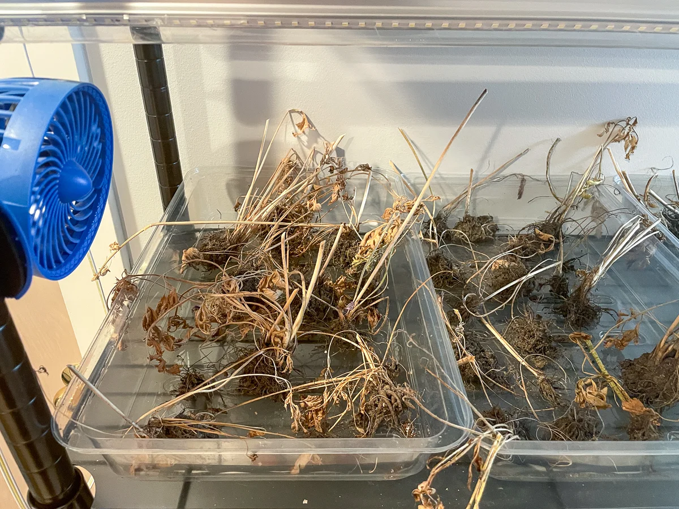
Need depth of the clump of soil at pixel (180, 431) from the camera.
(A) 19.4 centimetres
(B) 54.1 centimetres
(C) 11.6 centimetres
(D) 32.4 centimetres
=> B
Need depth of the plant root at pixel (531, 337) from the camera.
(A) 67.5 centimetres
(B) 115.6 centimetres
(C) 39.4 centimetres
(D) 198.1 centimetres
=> A
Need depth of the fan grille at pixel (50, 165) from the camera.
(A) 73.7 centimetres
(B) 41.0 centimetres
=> B
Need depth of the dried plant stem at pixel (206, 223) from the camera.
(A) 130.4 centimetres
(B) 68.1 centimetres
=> B
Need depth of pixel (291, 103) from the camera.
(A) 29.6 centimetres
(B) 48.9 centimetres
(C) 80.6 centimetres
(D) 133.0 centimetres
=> C
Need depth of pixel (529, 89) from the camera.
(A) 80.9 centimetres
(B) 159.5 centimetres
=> A
